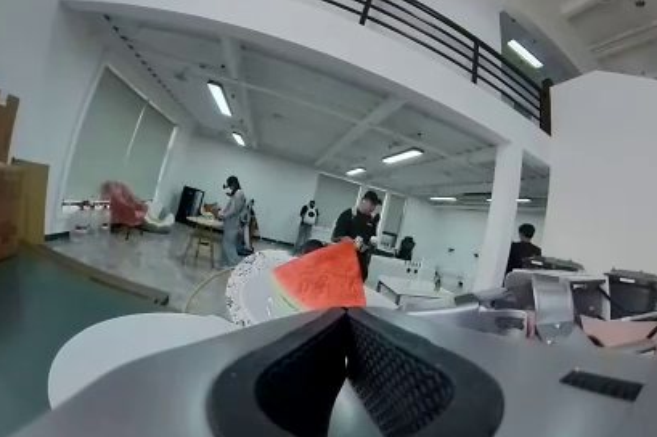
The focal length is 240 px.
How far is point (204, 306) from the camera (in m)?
2.188
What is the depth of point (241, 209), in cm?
344.4
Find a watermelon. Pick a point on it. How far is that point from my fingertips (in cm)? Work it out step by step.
Where the fingertips would meet: pixel (358, 303), depth ≈ 11.0 cm
Watermelon: pixel (320, 280), depth ≈ 16.9 cm
Ahead = object depth − fingertip depth = 16.9 − 11.0 = 5.9 cm
Right of the fingertips ≈ -2.4 cm
Down from the fingertips ≈ 1.1 cm
Distance = √(ahead² + right² + down²) = √(5.9² + (-2.4)² + 1.1²) = 6.5 cm
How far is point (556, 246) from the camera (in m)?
2.456
